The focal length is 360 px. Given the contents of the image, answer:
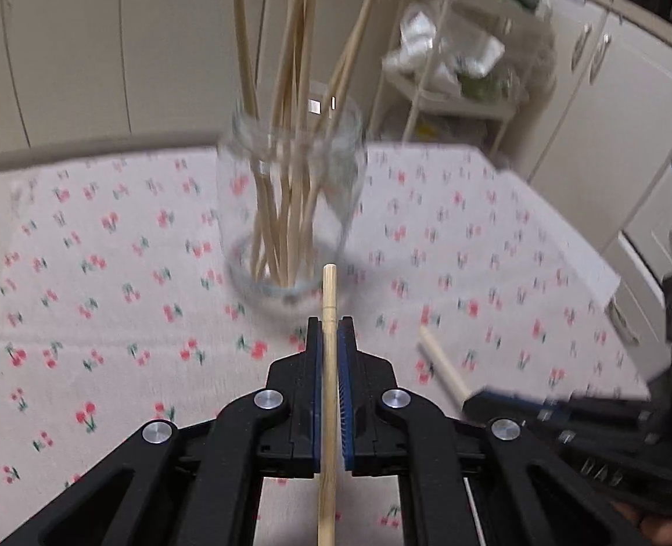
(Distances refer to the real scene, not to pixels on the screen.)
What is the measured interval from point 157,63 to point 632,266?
1317mm

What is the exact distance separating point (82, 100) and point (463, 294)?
41.79 inches

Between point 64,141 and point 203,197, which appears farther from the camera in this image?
point 64,141

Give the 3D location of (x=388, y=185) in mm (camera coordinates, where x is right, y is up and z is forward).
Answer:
(51, 84, 337)

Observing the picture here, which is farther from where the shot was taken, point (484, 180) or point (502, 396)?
point (484, 180)

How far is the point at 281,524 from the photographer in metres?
0.149

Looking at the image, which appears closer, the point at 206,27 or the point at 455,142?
the point at 206,27

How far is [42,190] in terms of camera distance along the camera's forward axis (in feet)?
0.784

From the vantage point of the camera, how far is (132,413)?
16.6 centimetres

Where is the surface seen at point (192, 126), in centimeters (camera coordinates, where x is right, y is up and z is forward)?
(-42.4, 42.4, 93.3)

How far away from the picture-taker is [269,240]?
0.198 metres

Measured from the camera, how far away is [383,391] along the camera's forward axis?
0.287 ft

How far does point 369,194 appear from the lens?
32.2 centimetres

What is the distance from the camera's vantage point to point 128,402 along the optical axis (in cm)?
16.9

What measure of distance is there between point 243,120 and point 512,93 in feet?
2.790

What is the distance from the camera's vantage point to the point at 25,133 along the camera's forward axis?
727 millimetres

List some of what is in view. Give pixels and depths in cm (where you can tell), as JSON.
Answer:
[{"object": "cherry-print tablecloth", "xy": [112, 266], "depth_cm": 21.9}, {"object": "clear glass jar", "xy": [290, 203]}, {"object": "wooden chopstick", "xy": [327, 301], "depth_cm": 13.9}, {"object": "white wire rack", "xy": [460, 69]}]
